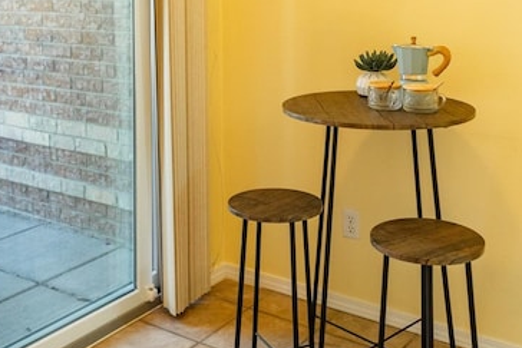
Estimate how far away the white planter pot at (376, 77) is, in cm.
234.3
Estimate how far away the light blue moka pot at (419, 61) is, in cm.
219.3
